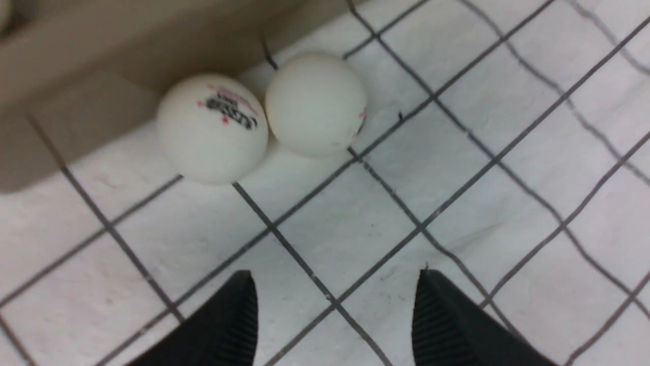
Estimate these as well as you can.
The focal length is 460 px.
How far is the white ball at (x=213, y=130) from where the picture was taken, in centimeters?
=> 15.3 cm
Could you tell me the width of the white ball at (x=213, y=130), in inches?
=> 1.4 in
